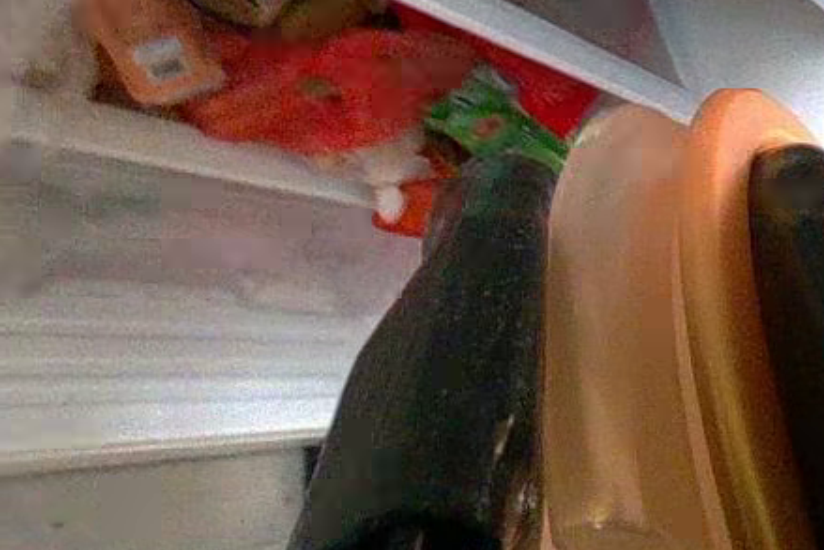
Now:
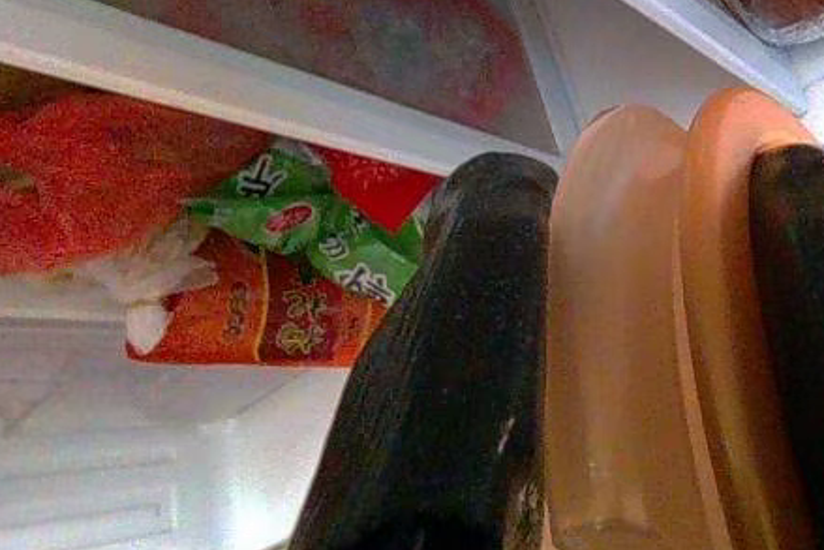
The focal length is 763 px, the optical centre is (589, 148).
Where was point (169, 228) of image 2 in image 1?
[411, 128]
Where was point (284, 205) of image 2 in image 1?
[482, 118]
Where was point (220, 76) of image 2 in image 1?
[486, 9]
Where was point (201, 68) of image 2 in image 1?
[476, 3]
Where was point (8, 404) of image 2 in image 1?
[252, 277]
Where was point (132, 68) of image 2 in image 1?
[444, 0]
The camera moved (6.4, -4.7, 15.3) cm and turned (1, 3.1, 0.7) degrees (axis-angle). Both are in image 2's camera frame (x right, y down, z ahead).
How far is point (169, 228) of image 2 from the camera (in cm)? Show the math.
Same point in image 1: (411, 128)
Lens distortion: small
With the camera's turn undone = (411, 128) rotated by (-1, -3.1, -0.7) degrees = (367, 144)
Disparity in x = 367 − 169 = 198 px
Pixels from centre = 367 − 589 = -222 px
Depth = (focal length × move right − pixels from centre × move ahead) ÷ disparity = (763 × 6.4 − (-222) × 15.3) ÷ 198 = (4883.2 − (-3396.6)) ÷ 198 = 8279.8 ÷ 198 = 41.8 cm
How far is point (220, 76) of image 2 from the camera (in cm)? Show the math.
Same point in image 1: (486, 9)
Lens distortion: small
With the camera's turn undone = (486, 9) rotated by (-1, -3.1, -0.7) degrees = (442, 23)
Disparity in x = 442 − 220 = 222 px
Pixels from centre = 442 − 589 = -147 px
Depth = (focal length × move right − pixels from centre × move ahead) ÷ disparity = (763 × 6.4 − (-147) × 15.3) ÷ 222 = (4883.2 − (-2249.1)) ÷ 222 = 7132.3 ÷ 222 = 32.1 cm
